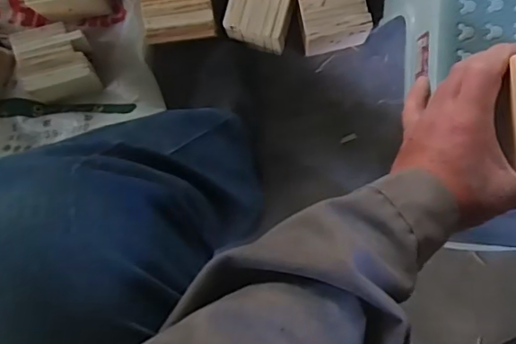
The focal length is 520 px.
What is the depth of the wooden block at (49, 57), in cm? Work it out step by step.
Endpoints: (15, 65), (89, 48)
True size: about 10.7 cm
Apparent size = sqrt((89 - 15)^2 + (65 - 48)^2) = 76 px
Distance = focal length * true size / apparent size = 520 * 10.7 / 76 = 73.2 cm
